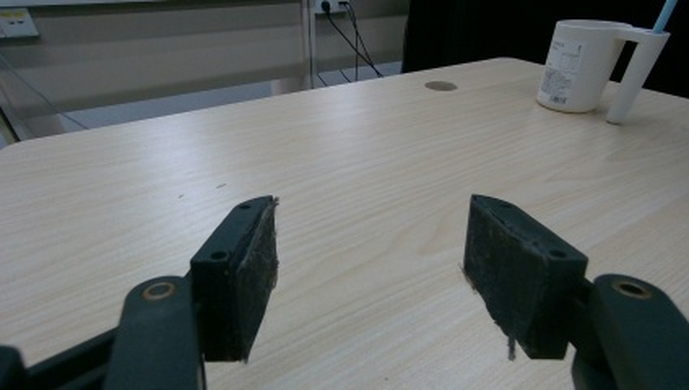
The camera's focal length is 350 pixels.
depth of the spot at pixel <20, 273>:
214 mm.
the spot at pixel <590, 325> compared to the spot at pixel <280, 33>, nearer:
The spot at pixel <590, 325>.
the spot at pixel <17, 72> distance to camera:
1152 mm.
the spot at pixel <64, 278> depth from viewpoint:
210 mm.
the spot at pixel <306, 231> depth (from camera):
251 mm.
the spot at pixel <447, 278> observed depth:
215 mm.
the spot at pixel <280, 33>–the spot at pixel <447, 278> distance:
1552 mm.
